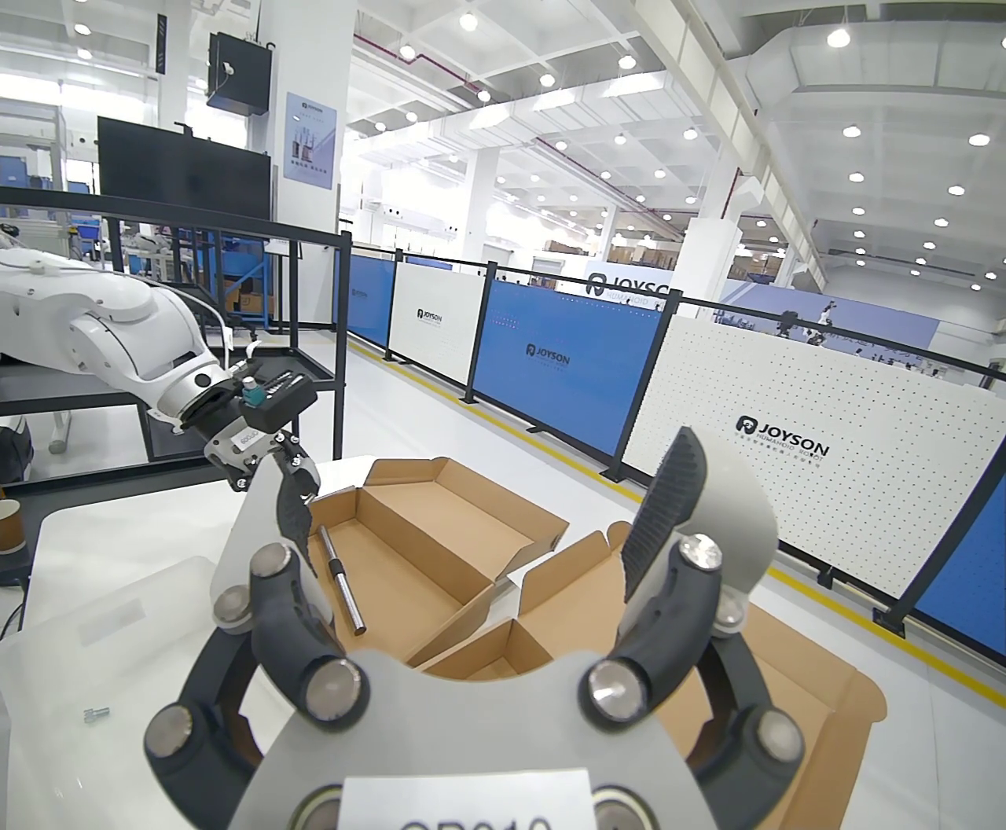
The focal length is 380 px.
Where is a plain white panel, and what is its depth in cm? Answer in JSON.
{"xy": [431, 314], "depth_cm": 310.9}
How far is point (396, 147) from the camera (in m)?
5.34
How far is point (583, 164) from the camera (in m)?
5.25
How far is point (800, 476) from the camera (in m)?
1.46
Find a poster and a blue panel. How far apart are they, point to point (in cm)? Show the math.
Poster: at (307, 142), depth ~ 252.8 cm
Blue panel: at (550, 353), depth ~ 234.5 cm
Gap in the image plane ~ 224.5 cm
Depth gap = 252.8 - 234.5 = 18.3 cm
Total distance = sqrt(gap in the image plane**2 + depth gap**2) = sqrt(224.5**2 + 18.3**2) = 225.2 cm
